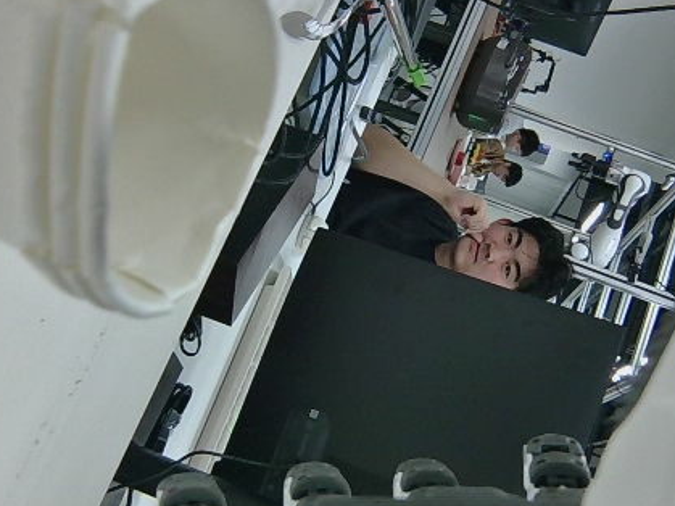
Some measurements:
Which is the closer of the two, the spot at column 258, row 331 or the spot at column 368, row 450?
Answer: spot at column 368, row 450
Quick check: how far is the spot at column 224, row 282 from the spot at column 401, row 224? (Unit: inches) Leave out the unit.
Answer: 42.0
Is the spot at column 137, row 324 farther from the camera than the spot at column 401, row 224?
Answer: no
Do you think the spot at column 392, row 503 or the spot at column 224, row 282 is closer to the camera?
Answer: spot at column 392, row 503
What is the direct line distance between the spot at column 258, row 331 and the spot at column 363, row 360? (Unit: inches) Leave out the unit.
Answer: 14.3
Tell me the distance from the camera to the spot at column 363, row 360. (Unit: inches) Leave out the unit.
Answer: 28.2
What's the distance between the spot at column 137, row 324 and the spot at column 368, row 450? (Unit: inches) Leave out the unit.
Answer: 12.0
